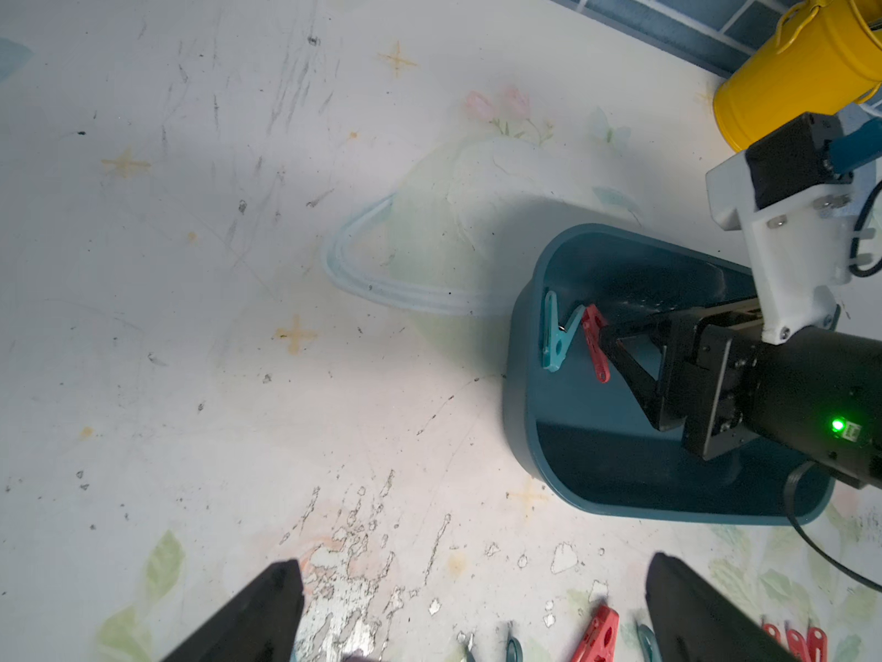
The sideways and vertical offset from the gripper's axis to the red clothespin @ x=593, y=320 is 9.1 cm right and 2.2 cm down.
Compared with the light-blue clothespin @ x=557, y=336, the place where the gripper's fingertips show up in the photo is lower.
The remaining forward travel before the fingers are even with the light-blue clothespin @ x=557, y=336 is 17.4 cm.
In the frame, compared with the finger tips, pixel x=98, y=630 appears lower.
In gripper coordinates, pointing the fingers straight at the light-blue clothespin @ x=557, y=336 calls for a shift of 5.8 cm right and 2.2 cm down.
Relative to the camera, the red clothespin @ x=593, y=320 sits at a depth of 28.4 cm.
